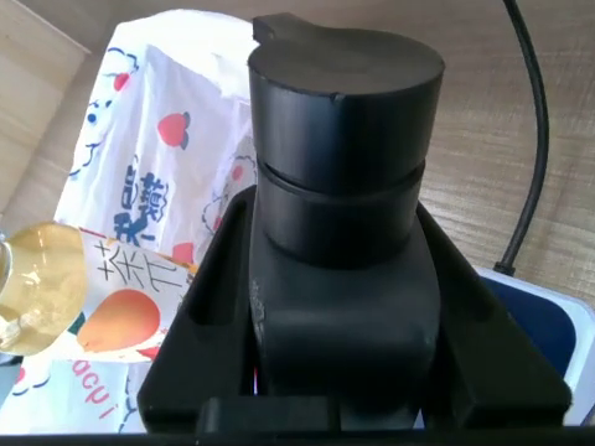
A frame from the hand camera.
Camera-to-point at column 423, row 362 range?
approximately 3.0 inches
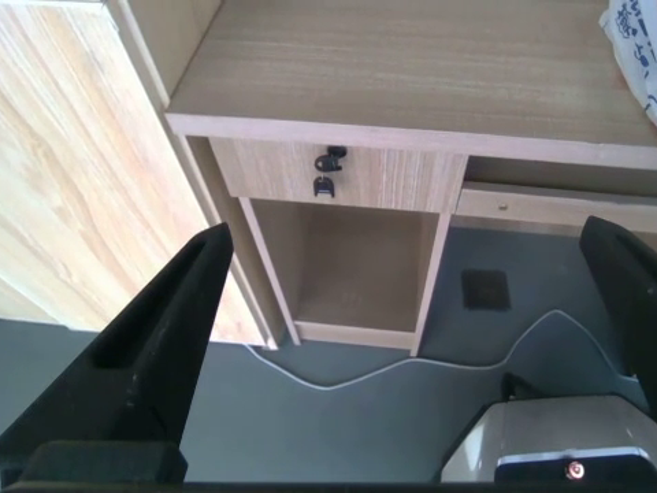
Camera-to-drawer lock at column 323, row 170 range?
approximately 19.5 inches
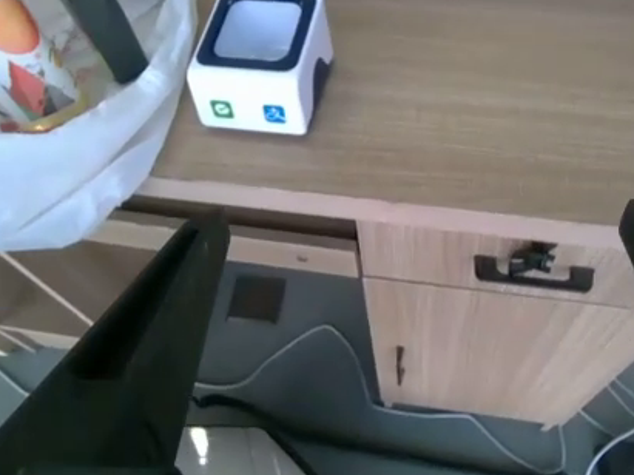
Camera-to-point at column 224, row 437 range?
approximately 39.4 inches
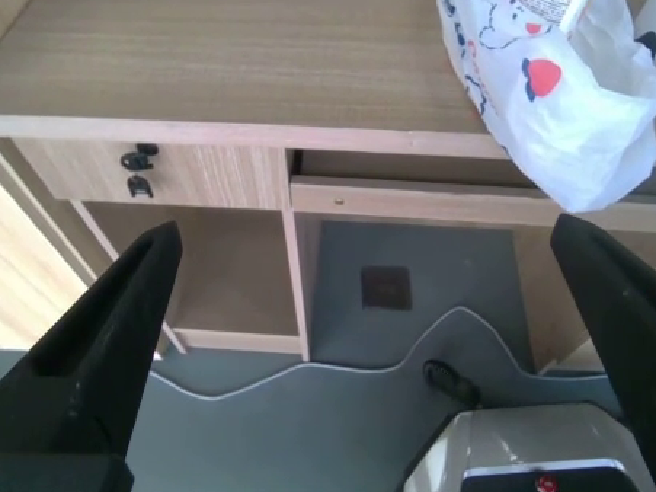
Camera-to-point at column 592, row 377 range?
approximately 39.7 inches
